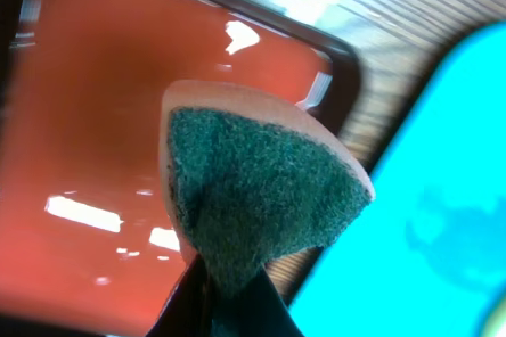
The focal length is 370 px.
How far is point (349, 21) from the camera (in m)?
0.217
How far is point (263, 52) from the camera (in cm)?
21.3
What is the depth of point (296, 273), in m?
0.285
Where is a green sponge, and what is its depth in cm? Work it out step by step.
Location: (267, 195)
Edge pixels: (220, 111), (297, 251)
Size in the image = √((297 − 220)² + (251 − 111)²) = 160 px
Real size ≈ 3.5 cm
Depth = focal length × real size / size in the image = 370 × 3.5 / 160 = 8.1 cm
